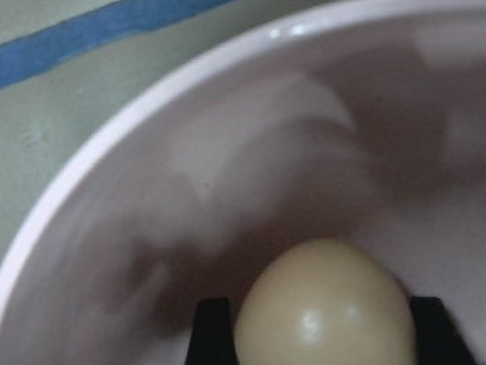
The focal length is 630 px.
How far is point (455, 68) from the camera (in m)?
0.154
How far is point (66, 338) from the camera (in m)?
0.153
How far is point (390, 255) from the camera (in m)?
0.157
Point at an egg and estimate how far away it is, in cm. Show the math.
Pixel: (324, 324)
Edges: (234, 337), (414, 337)
Apparent size = 414 - 234 = 180 px
Actual size: about 3.8 cm
Depth = focal length * actual size / apparent size = 630 * 3.8 / 180 = 13.3 cm
